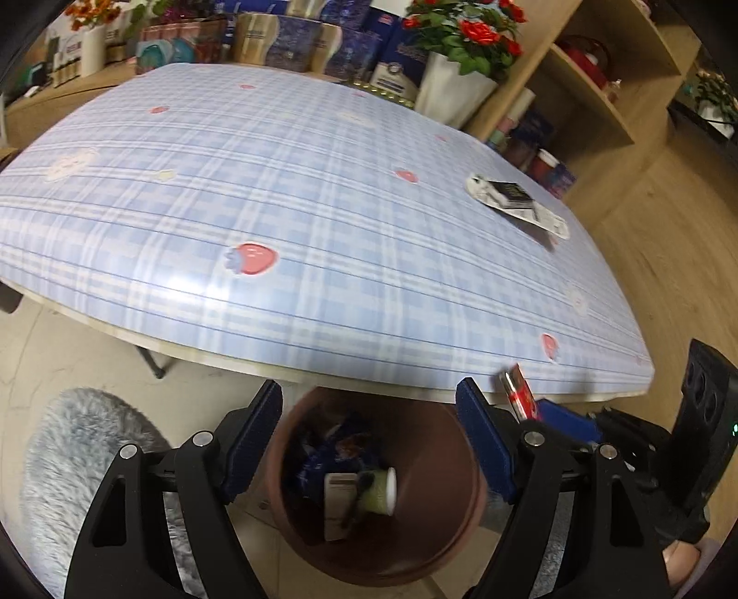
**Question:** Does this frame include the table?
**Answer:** Yes.

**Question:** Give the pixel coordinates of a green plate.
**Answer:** I don't see the green plate anywhere in the frame.

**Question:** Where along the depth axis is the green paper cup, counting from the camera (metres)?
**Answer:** Depth: 0.379 m.

